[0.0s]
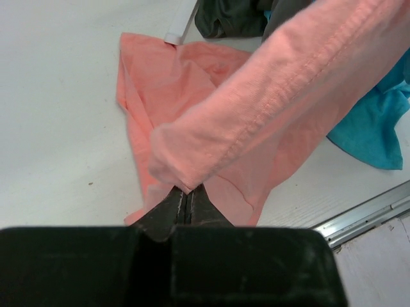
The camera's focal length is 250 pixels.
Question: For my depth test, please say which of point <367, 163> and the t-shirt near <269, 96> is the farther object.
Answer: Point <367, 163>.

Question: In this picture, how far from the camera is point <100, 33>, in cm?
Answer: 49.4cm.

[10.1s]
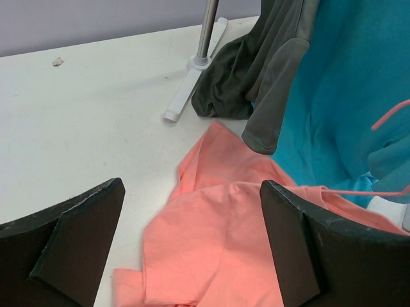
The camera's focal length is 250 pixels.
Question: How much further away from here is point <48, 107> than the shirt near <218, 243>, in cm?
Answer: 11.0cm.

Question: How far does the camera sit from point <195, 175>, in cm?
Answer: 49.1cm.

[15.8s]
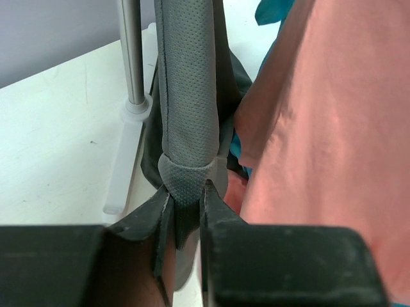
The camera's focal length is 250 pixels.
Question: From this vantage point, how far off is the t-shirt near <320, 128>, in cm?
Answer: 22.9cm.

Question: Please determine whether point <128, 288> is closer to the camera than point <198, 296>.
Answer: Yep.

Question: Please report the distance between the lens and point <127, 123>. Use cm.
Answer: 39.9cm.

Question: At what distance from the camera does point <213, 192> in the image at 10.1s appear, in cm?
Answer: 46.0cm.

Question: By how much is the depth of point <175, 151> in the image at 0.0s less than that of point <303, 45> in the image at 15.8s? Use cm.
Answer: 9.8cm.

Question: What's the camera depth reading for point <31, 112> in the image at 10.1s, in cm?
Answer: 53.6cm.

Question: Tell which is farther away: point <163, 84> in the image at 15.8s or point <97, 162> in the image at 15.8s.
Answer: Point <97, 162> in the image at 15.8s.

